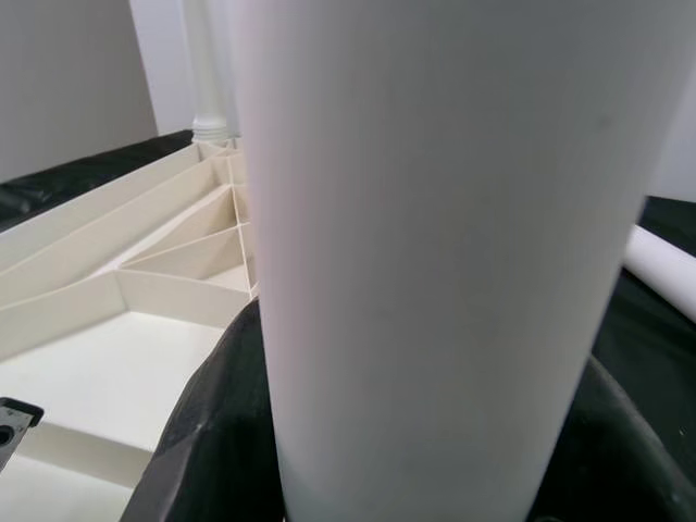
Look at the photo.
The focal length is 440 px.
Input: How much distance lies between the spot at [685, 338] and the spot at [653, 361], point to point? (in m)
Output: I get 0.038m.
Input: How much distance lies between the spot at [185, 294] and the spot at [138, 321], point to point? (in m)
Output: I get 0.033m.
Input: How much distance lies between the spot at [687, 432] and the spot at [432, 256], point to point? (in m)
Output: I get 0.234m.
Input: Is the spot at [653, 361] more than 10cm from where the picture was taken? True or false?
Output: true
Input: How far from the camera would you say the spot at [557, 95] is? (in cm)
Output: Maybe 4.3cm.
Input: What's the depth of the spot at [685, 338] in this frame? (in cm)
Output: I'd say 26.9cm.
